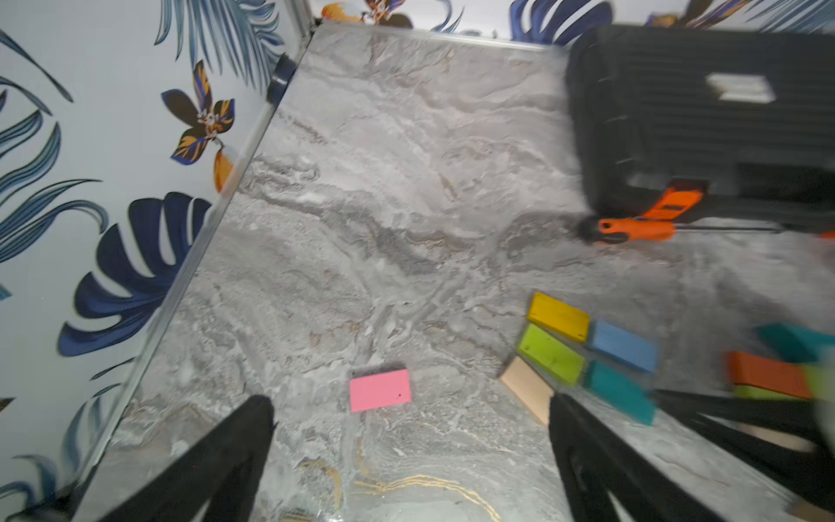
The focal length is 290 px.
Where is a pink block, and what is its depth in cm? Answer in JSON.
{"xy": [380, 389], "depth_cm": 29.4}
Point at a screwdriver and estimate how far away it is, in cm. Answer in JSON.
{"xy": [632, 229], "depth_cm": 35.3}
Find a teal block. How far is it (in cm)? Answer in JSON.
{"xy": [619, 392], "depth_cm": 29.3}
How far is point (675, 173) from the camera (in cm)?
31.6
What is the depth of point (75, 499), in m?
0.28
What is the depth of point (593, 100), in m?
0.38
